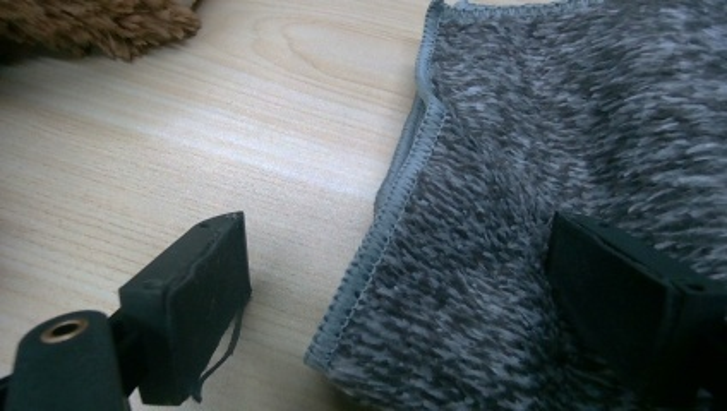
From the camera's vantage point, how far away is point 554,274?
3.38 inches

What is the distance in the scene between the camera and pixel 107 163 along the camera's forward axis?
0.119 m

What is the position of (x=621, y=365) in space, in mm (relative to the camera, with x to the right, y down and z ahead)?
(44, 27, 62)

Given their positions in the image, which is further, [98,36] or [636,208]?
[98,36]

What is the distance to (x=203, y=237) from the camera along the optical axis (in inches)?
2.91

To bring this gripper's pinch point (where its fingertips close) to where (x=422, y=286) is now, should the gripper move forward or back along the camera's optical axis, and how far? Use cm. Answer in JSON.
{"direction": "back", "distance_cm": 3.0}

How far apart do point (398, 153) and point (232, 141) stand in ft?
0.184

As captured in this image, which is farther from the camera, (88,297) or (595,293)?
(88,297)

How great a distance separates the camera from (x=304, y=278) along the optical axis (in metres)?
0.104

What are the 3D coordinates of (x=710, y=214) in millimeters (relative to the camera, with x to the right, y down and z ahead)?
(74, 2, 79)

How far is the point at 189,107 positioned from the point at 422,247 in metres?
0.099

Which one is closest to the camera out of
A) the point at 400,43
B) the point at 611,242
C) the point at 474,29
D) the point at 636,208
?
the point at 611,242

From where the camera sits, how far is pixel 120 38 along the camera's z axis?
0.137 m

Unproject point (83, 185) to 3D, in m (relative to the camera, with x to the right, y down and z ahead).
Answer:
(-0.087, -0.006, 0.115)

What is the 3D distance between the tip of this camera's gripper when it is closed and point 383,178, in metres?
0.017

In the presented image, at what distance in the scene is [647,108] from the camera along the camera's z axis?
95 mm

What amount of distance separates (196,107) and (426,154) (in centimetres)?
8.7

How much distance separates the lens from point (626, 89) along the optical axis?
3.97 inches

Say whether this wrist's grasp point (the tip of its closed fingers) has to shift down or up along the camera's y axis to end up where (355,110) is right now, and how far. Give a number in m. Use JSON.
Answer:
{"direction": "up", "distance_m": 0.041}

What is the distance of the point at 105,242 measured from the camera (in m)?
0.106

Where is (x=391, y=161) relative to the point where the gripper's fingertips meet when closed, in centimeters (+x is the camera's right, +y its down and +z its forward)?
(0.1, -2.1, 1.1)

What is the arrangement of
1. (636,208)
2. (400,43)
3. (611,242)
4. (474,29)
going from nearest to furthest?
(611,242) < (636,208) < (474,29) < (400,43)

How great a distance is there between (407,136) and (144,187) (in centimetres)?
8.4

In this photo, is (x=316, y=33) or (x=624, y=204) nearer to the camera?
(x=624, y=204)

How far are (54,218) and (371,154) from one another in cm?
9.8

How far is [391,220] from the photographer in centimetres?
8.6
